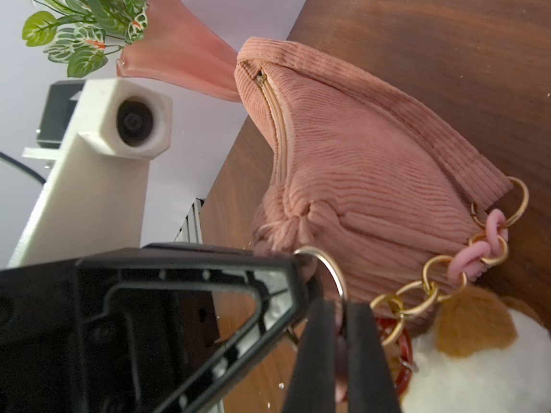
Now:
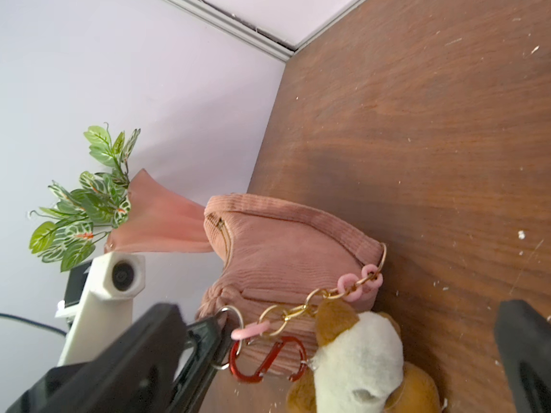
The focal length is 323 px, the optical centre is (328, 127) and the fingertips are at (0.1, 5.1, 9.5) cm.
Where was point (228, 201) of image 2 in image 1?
[277, 50]
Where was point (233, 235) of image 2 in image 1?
[285, 100]
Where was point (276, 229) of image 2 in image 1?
[346, 107]
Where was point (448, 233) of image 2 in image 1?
out of view
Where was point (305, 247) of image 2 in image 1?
[401, 145]
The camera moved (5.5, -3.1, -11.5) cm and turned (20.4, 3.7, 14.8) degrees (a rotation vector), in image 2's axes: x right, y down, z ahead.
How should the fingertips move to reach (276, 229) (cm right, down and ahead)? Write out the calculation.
In image 1: (346, 107)
Lens distortion: small
Corrected for the turn = (346, 107) rotated by (-20.4, -3.7, -14.8) degrees = (335, 222)
Shift in x = 335 - 276 = 59 px
Pixels from centre = 335 - 328 = 7 px
Depth = (focal length * move right - pixels from centre * move ahead) / shift = (323 * 5.5 - 7 * (-11.5)) / 59 = (1776.5 - (-80.5)) / 59 = 1857 / 59 = 31.5 cm
Right of the camera ~ -5.0 cm
Down from the camera ~ 9.4 cm
Offset = (right, down, depth) - fingertips = (-5.0, 9.4, 31.5) - (0.1, 5.1, 9.5) = (-5.1, 4.3, 22.0) cm
Between the fingers? no
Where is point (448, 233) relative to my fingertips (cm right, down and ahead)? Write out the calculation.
In image 1: out of view, so can't triangulate
Depth by eye ~ 25.8 cm
Right of the camera ~ 9.6 cm
Down from the camera ~ 7.9 cm
Offset = (right, down, depth) - fingertips = (9.6, 7.9, 25.8) - (0.1, 5.1, 9.5) = (9.5, 2.8, 16.3) cm
Between the fingers? no
